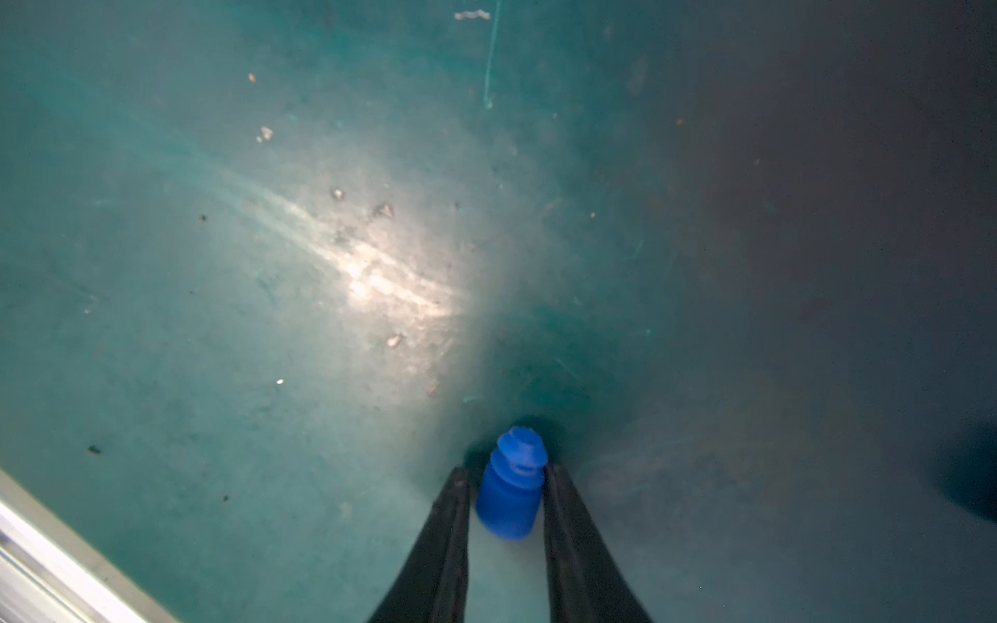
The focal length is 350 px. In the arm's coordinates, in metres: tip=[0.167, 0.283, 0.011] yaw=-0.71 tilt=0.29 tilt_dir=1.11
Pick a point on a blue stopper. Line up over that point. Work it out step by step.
Blue stopper: at (510, 494)
Where the gripper would land: (501, 490)
Error right in the image ≈ 0.003 m
Error up in the image ≈ 0.008 m
Image right, in the arm's axes = (cos(yaw), sin(yaw)) = (cos(-0.71), sin(-0.71)) = (0.758, -0.652)
Image up, in the arm's axes = (-sin(yaw), cos(yaw)) = (0.652, 0.758)
Move = error right · image right + error up · image up = 0.003 · (0.758, -0.652) + 0.008 · (0.652, 0.758) = (0.007, 0.004) m
Goal = tip + move = (0.167, 0.283) + (0.007, 0.004) = (0.174, 0.287) m
Distance to move = √(0.007² + 0.004²) = 0.008 m
Already lined up (within 0.02 m)? 0.008 < 0.02, so yes
